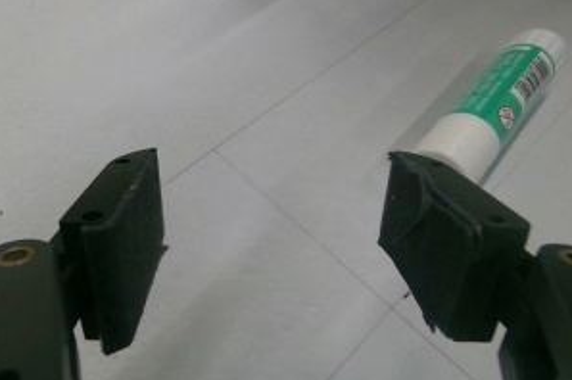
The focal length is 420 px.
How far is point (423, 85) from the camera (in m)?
0.197
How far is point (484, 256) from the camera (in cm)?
7.6
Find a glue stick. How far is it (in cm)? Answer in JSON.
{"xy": [467, 137], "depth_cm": 15.0}
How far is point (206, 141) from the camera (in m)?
0.176
